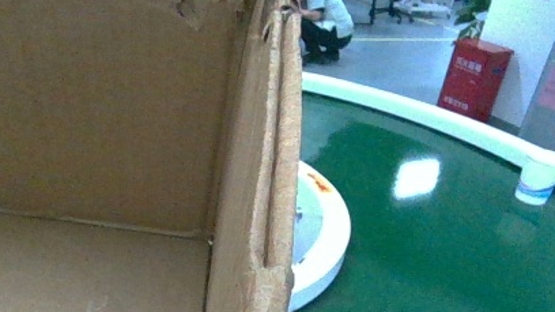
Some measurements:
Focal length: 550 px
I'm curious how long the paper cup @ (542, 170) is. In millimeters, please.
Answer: 103 millimeters
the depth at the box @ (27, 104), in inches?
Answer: 10.7 inches
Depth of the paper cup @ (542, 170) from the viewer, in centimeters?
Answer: 94.2 centimeters
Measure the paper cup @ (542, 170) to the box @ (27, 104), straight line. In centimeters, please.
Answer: 95.5 centimeters
